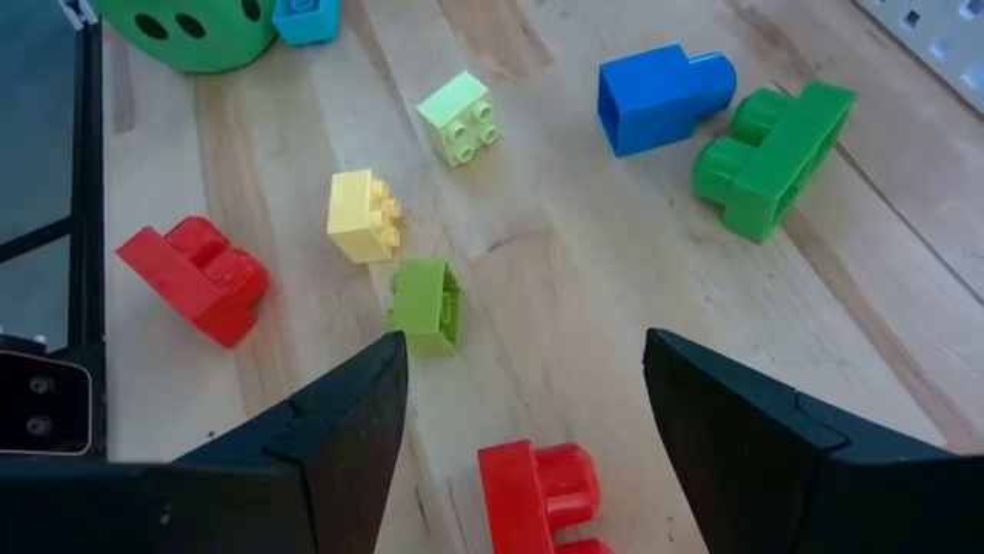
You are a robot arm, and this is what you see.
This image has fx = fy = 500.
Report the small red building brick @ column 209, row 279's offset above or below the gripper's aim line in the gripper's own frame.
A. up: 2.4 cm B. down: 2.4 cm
B

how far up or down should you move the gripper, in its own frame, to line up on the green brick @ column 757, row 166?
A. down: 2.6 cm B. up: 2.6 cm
B

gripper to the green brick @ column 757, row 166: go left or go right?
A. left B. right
B

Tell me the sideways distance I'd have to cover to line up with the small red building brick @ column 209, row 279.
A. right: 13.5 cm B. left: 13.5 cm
B

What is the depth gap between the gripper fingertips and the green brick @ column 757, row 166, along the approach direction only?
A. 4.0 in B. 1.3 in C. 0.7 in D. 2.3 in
A

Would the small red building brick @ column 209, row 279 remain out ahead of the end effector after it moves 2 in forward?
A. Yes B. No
A

